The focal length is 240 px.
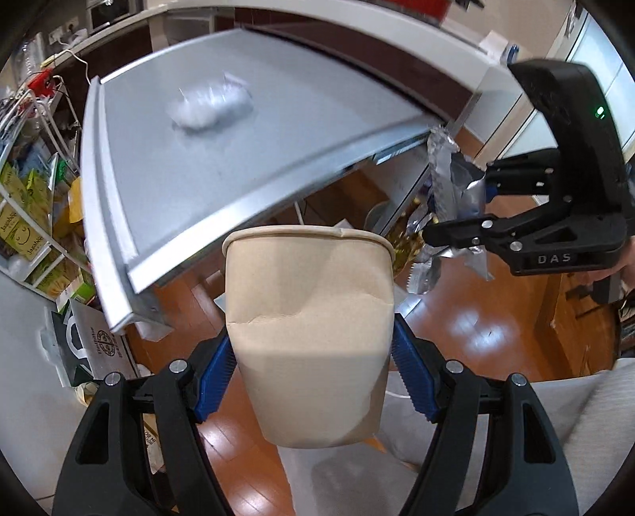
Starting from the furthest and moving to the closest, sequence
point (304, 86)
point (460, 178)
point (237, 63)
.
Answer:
1. point (237, 63)
2. point (304, 86)
3. point (460, 178)

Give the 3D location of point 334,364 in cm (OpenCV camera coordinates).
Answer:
(0.7, 3.6, 8.0)

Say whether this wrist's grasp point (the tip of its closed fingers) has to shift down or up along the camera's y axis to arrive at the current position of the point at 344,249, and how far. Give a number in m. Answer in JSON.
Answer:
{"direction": "up", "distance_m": 0.039}

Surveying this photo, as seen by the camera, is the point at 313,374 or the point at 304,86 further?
the point at 304,86

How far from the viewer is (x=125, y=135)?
0.590 ft

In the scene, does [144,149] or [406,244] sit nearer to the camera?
[144,149]

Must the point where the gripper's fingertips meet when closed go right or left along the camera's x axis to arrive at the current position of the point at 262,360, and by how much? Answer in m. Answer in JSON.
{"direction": "left", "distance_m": 0.019}

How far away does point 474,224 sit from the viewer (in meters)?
0.128

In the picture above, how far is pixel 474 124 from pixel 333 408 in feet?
7.581

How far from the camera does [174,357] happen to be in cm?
70.2

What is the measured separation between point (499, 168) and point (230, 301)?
20.5cm

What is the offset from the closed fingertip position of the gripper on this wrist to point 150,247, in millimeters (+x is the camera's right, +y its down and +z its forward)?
(-108, -43, 4)

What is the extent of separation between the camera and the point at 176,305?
784mm

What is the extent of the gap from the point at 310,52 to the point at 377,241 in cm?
41.2

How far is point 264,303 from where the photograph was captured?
8.7cm

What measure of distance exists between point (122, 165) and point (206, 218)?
12.8 centimetres

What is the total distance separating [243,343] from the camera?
0.276 ft

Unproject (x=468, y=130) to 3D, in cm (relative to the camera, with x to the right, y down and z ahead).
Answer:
(133.4, -112.1, 159.1)

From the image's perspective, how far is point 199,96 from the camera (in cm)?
16.0

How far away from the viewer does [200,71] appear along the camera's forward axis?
0.828ft

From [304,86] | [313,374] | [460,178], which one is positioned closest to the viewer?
[313,374]

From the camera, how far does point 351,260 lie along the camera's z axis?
0.095m

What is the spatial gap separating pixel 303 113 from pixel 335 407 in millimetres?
244

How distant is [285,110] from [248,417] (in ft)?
2.727

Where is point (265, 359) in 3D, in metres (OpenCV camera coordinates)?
(-0.018, 0.035, 0.081)

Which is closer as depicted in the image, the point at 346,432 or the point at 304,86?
the point at 346,432

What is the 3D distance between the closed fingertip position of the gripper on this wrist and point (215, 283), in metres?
0.801
